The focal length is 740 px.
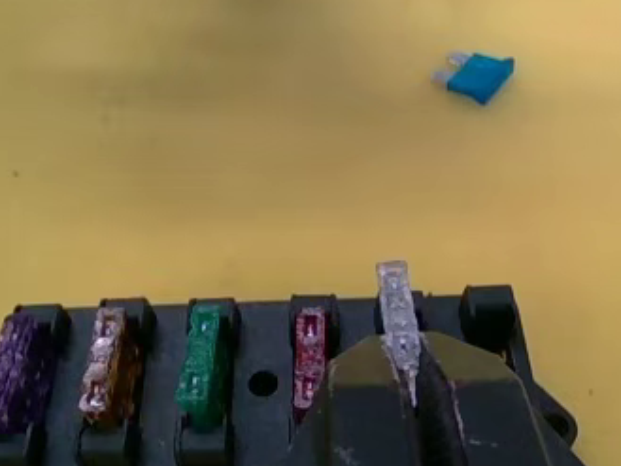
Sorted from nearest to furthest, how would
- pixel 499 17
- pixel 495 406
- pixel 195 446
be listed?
pixel 495 406, pixel 195 446, pixel 499 17

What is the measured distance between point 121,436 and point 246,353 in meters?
0.03

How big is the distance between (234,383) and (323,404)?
0.05 metres

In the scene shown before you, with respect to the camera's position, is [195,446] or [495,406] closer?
[495,406]

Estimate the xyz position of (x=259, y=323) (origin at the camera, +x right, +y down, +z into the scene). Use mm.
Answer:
(-9, 16, 131)

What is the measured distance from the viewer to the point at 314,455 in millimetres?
70

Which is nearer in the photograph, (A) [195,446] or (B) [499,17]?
(A) [195,446]

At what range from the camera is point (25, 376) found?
0.12 metres

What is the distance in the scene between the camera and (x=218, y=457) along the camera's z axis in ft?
0.37

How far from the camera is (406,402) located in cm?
7.4

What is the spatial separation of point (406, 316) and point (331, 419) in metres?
0.04

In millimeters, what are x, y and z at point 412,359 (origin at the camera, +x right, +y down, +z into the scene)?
(13, 16, 94)

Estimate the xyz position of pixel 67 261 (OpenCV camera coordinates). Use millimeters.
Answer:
(-55, 7, 171)

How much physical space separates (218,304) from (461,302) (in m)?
0.04

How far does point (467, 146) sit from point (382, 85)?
32mm

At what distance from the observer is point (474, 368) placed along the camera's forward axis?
8.1cm

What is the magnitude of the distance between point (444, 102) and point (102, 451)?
0.424 ft

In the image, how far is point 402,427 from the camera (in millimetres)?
70

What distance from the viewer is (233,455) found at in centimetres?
11.4

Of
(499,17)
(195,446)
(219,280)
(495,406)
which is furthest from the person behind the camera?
(499,17)

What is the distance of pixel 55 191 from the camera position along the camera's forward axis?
0.19 meters

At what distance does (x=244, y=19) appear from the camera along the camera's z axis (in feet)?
0.75

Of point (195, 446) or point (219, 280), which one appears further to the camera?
point (219, 280)
